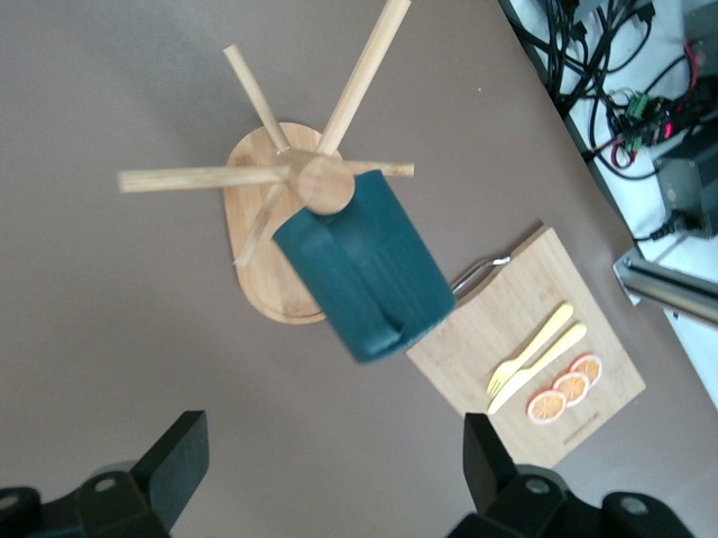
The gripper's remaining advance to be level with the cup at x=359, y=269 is 7 cm.
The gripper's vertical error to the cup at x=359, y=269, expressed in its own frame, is 6 cm up.
